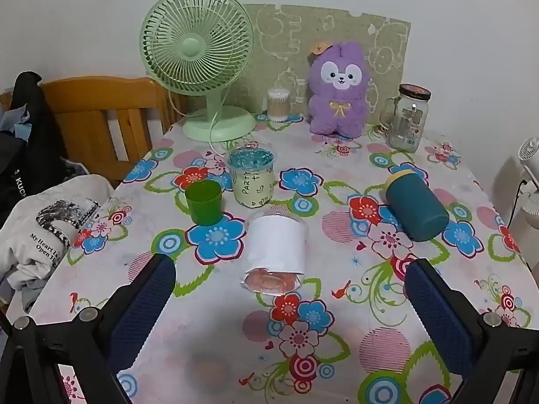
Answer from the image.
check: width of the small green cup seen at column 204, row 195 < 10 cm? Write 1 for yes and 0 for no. 1
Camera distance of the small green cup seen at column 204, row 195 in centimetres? It's 38.6 cm away.
